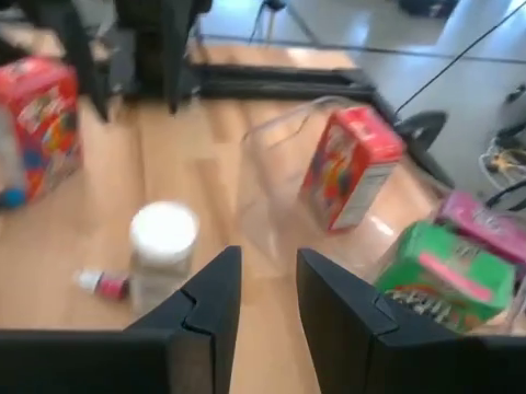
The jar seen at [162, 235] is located 5.6 in from the end effector's fingertips.
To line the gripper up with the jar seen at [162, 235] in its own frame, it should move 2.5 in left and 2.0 in down.
